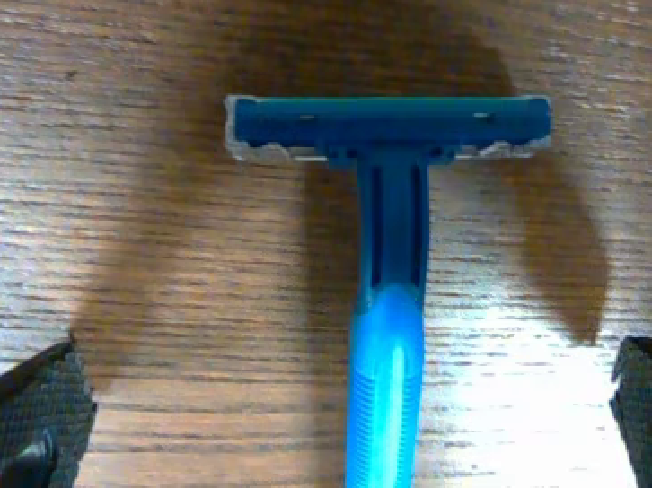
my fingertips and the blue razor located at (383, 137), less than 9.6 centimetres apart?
Yep
